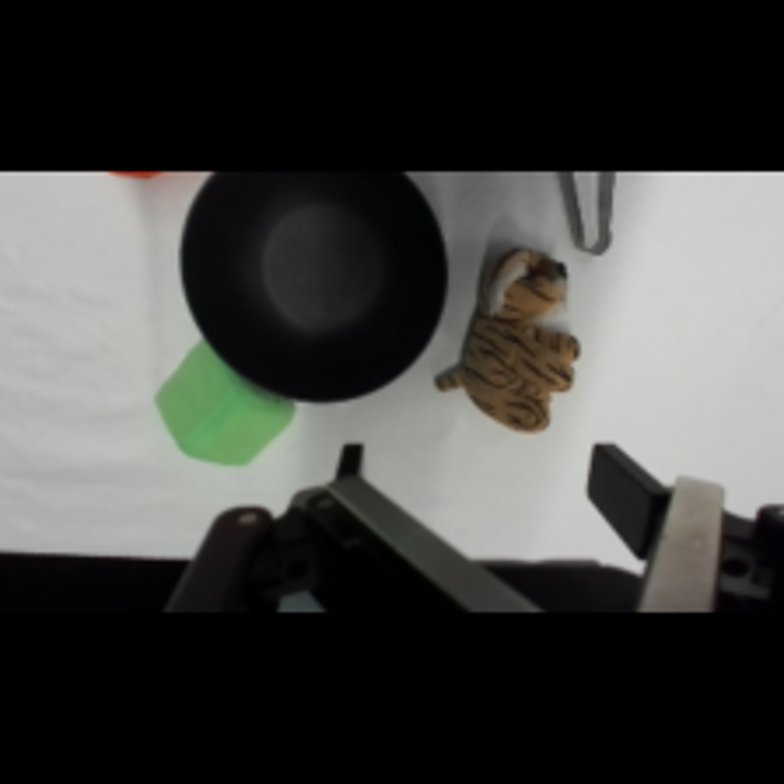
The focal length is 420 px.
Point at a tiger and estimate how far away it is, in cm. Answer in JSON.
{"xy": [512, 358], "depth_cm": 31.6}
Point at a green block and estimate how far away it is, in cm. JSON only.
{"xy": [218, 407], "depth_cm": 33.5}
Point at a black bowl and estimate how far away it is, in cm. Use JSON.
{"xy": [316, 281], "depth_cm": 34.5}
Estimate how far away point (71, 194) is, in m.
0.31
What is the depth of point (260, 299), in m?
0.34
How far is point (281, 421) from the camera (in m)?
0.37
